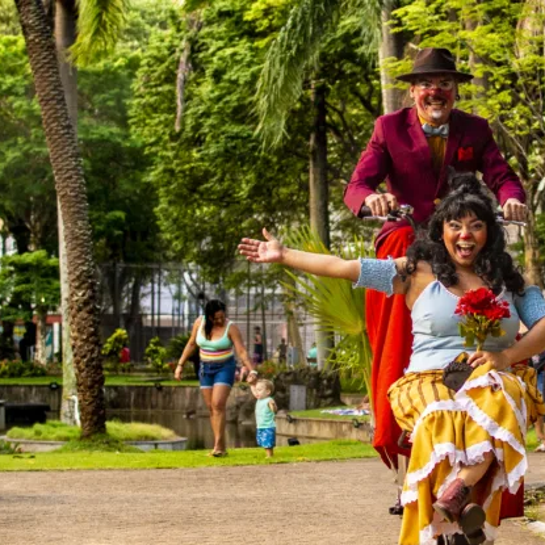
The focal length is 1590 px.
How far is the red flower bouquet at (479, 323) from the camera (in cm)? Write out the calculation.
Edge pixels: (480, 287), (480, 350)
Actual size: about 25.1 cm
Size in the image = 350 - 287 = 63 px
Distance = focal length * actual size / size in the image = 1590 * 25.1 / 63 = 633.5 cm
